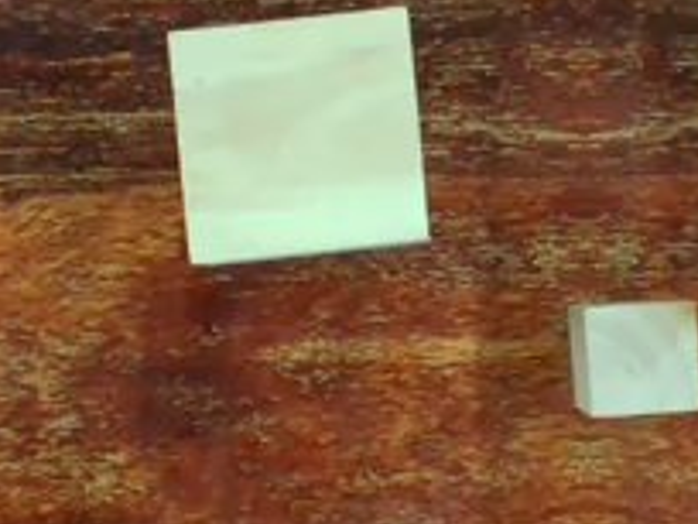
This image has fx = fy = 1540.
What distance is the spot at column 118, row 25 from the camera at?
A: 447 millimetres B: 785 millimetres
A: 447 millimetres
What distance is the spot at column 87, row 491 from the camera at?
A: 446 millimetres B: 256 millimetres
A: 446 millimetres
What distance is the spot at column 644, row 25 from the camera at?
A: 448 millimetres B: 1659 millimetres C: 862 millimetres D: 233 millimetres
A: 448 millimetres
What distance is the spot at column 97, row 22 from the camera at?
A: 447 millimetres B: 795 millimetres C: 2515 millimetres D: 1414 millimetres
A: 447 millimetres
